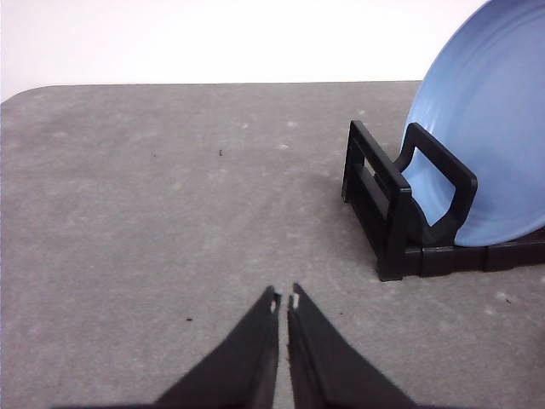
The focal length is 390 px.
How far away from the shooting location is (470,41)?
340 millimetres

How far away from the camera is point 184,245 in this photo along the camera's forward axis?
31.9 centimetres

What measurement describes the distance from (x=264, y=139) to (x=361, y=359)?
1.412 feet

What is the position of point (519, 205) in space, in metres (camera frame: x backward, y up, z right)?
(-0.270, -0.002, 0.164)

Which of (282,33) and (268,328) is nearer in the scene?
(268,328)

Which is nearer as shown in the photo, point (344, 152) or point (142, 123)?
point (344, 152)

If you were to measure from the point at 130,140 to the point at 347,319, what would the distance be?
0.367 m

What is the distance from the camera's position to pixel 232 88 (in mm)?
672

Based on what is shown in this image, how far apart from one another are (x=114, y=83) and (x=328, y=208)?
511mm

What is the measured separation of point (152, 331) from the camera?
24.9 centimetres

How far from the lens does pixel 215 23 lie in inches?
25.24

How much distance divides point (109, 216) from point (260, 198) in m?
0.138

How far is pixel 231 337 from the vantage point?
9.0 centimetres

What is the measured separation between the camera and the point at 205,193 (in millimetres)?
386

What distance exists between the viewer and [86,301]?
0.269 m

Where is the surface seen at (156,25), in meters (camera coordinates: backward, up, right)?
(-0.636, 0.292, -0.208)

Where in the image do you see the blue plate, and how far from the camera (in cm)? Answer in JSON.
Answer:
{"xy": [485, 128], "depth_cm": 32.1}
